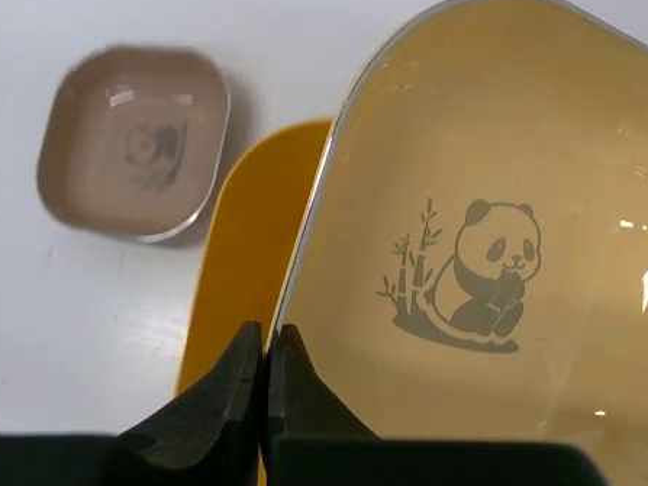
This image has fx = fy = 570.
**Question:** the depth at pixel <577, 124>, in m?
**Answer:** Estimated at 0.194 m.

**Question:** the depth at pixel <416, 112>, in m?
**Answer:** Estimated at 0.173 m.

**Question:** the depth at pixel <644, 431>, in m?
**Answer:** Estimated at 0.203 m.

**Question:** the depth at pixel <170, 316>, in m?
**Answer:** Estimated at 0.401 m.

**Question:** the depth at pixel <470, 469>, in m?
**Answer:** Estimated at 0.032 m.

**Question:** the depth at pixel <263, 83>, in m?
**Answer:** Estimated at 0.429 m.

